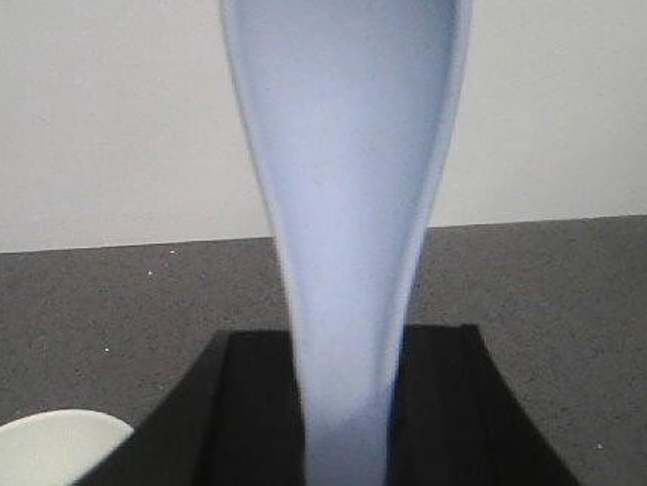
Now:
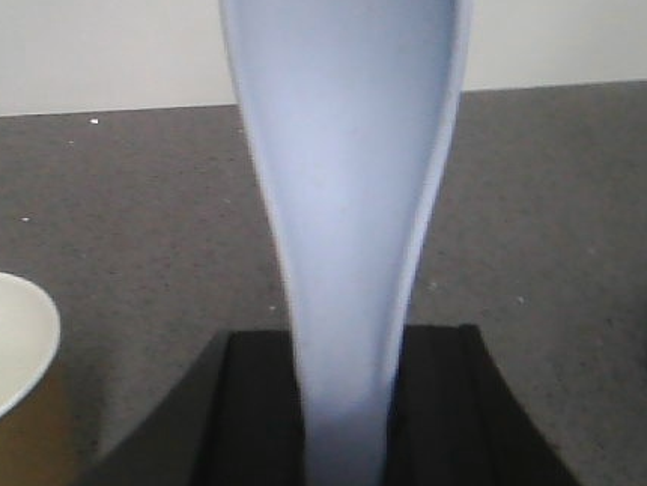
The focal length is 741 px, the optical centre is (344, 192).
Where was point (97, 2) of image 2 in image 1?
[181, 142]
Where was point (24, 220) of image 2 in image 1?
[106, 351]
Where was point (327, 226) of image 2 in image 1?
moved
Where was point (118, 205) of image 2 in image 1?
[193, 337]
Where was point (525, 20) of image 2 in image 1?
[589, 154]
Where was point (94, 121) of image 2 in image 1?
[171, 252]
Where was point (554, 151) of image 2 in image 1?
[624, 285]
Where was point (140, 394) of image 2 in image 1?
out of view
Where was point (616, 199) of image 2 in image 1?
out of view
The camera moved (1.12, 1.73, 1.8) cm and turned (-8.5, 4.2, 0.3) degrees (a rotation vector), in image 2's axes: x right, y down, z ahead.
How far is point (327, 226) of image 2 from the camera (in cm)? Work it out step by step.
In image 1: it moved, so can't triangulate
Depth ≈ 10.4 cm
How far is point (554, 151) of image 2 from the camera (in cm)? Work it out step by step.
In image 1: (624, 285)
Lens distortion: small
Without the rotation = (624, 285) rotated by (8.5, -4.2, -0.3) degrees = (562, 172)
Parallax in y = 172 - 151 = 21 px
Pixels from centre = 172 - 192 = -20 px
Depth = (focal length · move down - pixels from centre · move ahead) / parallax = (741 · 1.73 - (-20) · 1.8) / 21 = (1281.93 - (-36)) / 21 = 1317.93 / 21 = 62.8 cm
